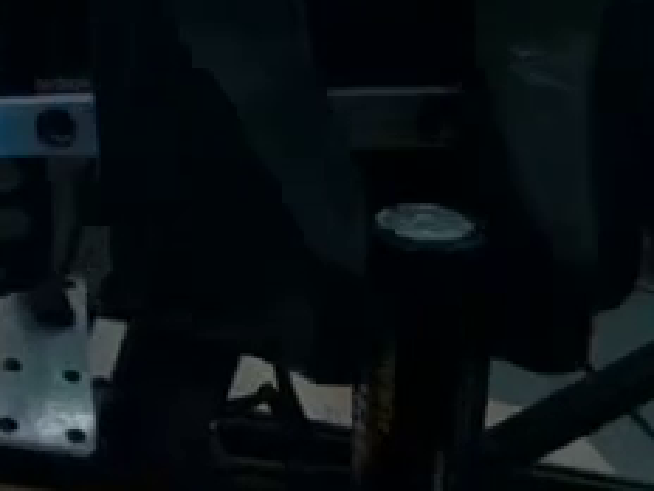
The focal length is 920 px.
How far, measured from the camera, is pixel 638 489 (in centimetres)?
57.5

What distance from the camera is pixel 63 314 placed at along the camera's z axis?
1.627 ft

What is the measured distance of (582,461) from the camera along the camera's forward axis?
60.9 centimetres

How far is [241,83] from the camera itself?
0.11 meters

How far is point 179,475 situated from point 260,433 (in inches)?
2.49

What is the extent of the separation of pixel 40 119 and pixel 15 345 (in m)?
0.34

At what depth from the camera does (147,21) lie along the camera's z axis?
0.12 m

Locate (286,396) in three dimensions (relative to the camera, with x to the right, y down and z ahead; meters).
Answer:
(-0.023, 0.084, 0.501)

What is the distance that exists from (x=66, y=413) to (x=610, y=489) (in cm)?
34.2

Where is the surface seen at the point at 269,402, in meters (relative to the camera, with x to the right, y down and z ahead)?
(-0.032, 0.087, 0.497)

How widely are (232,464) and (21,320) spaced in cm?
13.7

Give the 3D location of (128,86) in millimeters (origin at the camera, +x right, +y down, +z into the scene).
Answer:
(-25, -20, 118)

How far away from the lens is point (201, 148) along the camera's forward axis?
108mm

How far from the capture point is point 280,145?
102mm

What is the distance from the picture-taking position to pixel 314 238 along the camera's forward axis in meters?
0.09

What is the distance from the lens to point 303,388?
0.56m

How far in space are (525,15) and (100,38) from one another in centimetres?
5.6
